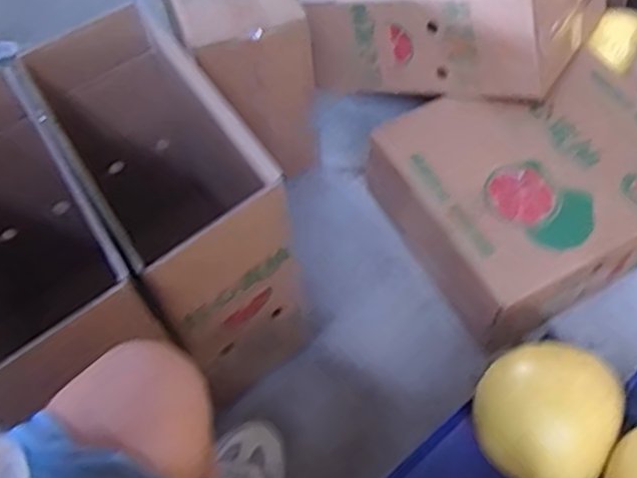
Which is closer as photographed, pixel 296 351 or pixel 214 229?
pixel 214 229

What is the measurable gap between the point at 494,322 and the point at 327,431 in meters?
0.252

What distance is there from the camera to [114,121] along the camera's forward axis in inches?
35.89

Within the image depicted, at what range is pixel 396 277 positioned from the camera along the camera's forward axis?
1035mm

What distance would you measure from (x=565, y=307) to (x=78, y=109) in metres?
0.681

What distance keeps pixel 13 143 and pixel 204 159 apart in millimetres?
297

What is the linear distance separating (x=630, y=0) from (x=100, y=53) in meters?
0.886

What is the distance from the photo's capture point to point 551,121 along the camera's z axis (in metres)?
0.986

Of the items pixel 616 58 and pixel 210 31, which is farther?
pixel 616 58

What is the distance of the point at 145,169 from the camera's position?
1014mm

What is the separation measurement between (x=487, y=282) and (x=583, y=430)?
0.722ft

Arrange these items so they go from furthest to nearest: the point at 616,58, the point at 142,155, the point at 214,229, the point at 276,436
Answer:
1. the point at 616,58
2. the point at 142,155
3. the point at 276,436
4. the point at 214,229

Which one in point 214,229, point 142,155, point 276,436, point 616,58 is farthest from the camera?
point 616,58

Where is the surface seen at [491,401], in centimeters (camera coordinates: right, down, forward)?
(17.8, 16.5, 74.8)

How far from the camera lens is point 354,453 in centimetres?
90.9

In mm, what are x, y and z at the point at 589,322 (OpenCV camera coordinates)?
(376, 114, 993)

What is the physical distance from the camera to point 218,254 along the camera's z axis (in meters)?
0.667

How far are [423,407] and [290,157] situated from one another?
397 millimetres

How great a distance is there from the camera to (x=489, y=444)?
0.732m

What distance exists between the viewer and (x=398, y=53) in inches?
40.49

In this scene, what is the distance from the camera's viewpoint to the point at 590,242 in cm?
89.3

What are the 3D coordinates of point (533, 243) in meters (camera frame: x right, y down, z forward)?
(0.270, 0.004, 0.890)

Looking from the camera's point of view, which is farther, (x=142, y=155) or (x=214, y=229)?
(x=142, y=155)
